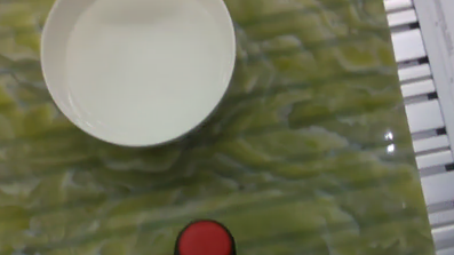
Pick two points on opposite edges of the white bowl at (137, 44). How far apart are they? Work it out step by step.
Real size ≈ 18.2 cm
Edge pixels: (41, 54), (235, 54)
Size in the image = 235 - 41 = 194 px
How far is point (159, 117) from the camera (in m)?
0.530
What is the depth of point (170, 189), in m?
0.558
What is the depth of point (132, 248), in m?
0.555
